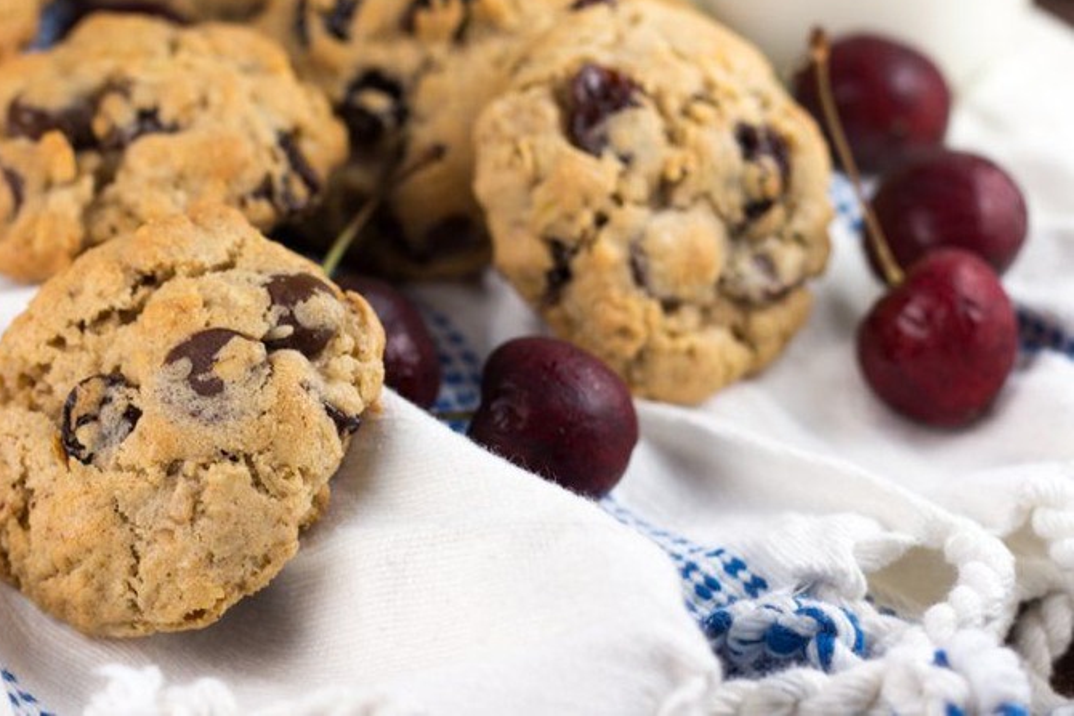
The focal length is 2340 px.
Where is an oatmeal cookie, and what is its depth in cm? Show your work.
Pixel: (169, 425)
Edges: (28, 595), (303, 258)
Size in the image = √((303 − 28)² + (595 − 258)²) = 435 px
Actual size ≈ 5.8 cm
Distance = focal length × actual size / size in the image = 2340 × 5.8 / 435 = 31.2 cm
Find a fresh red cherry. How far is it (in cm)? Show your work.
Pixel: (941, 340)
Edges: (912, 418), (972, 255)
Size in the image = √((972 − 912)² + (418 − 255)²) = 174 px
Actual size ≈ 2.7 cm
Distance = focal length × actual size / size in the image = 2340 × 2.7 / 174 = 36.3 cm
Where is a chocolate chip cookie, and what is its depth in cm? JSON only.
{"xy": [119, 143], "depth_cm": 36.6}
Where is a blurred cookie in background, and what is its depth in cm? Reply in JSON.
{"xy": [412, 79], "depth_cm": 39.0}
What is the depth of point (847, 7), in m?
0.444
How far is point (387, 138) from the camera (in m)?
0.389
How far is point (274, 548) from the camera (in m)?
0.308
